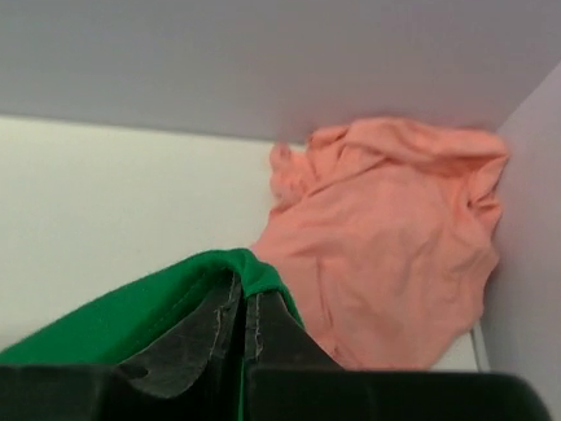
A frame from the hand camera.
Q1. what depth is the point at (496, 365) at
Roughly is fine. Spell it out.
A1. Fifty-five centimetres

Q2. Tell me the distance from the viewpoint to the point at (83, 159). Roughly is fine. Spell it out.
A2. Fifty-three centimetres

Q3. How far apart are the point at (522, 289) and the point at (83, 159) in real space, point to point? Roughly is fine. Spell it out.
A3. Forty-seven centimetres

